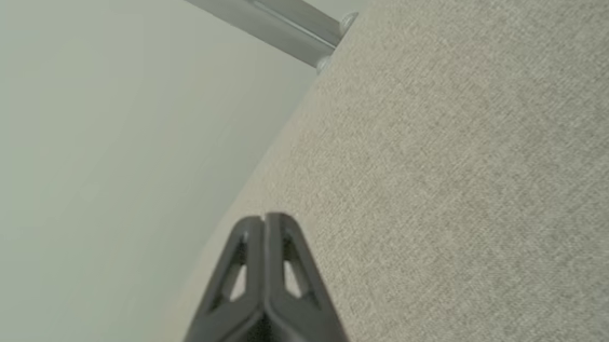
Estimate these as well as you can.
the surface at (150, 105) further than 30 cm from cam yes
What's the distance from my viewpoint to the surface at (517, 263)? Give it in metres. 0.187 m
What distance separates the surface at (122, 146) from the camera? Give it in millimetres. 760 mm
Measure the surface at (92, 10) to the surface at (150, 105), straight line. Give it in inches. 5.8 in
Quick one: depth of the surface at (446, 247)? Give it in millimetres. 216 mm
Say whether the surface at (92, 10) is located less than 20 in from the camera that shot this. no
